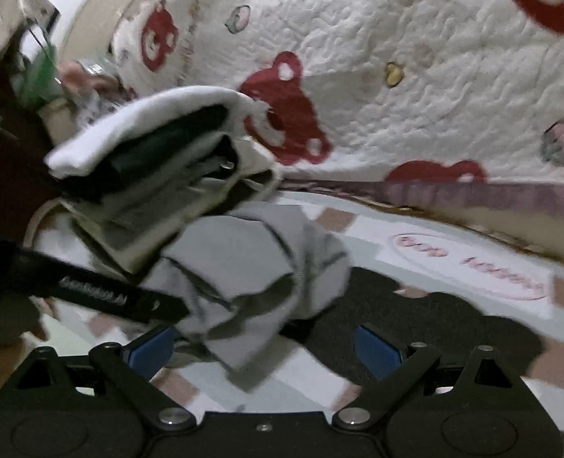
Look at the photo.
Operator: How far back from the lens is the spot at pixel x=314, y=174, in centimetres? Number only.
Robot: 63.1
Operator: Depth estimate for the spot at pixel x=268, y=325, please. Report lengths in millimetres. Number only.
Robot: 282
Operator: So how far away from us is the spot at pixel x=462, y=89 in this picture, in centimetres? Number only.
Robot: 35.3
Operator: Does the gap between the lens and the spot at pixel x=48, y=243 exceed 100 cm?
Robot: no
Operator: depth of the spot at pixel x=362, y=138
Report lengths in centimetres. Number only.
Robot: 52.1
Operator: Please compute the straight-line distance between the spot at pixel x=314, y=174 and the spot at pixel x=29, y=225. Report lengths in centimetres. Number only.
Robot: 72.2
